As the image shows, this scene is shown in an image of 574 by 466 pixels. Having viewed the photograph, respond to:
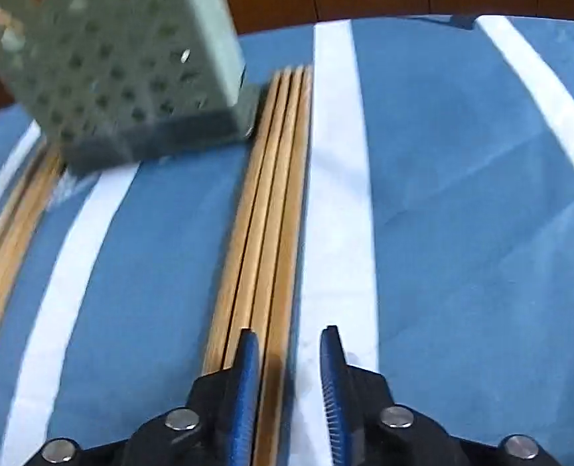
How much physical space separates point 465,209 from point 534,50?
0.547 feet

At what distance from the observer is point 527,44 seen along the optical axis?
0.23 m

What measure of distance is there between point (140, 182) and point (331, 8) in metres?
1.20

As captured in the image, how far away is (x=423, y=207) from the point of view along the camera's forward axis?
164 mm

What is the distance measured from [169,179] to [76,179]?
0.08m

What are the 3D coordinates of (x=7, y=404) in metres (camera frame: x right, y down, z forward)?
(-0.129, 0.078, 0.144)

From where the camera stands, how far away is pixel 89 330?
16.1 cm

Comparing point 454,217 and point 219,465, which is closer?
point 219,465

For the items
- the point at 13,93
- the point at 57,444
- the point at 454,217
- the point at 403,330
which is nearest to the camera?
the point at 57,444

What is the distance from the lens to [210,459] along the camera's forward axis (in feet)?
0.23

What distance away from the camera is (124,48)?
0.17 m

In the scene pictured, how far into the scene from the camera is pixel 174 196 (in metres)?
0.20

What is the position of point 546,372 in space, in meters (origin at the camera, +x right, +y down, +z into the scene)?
(0.085, 0.046, 0.110)

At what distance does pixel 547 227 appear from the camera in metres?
0.14

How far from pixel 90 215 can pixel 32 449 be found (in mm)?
128

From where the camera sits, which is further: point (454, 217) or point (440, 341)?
point (454, 217)

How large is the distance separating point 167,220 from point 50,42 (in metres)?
0.11

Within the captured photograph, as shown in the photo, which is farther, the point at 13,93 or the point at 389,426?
the point at 13,93

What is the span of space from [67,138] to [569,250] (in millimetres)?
264

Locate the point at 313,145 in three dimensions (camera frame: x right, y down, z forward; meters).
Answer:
(0.013, -0.044, 0.202)

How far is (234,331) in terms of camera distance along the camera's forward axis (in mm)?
142

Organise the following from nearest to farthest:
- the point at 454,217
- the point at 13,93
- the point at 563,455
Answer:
the point at 563,455, the point at 454,217, the point at 13,93

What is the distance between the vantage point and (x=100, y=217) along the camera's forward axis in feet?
0.67
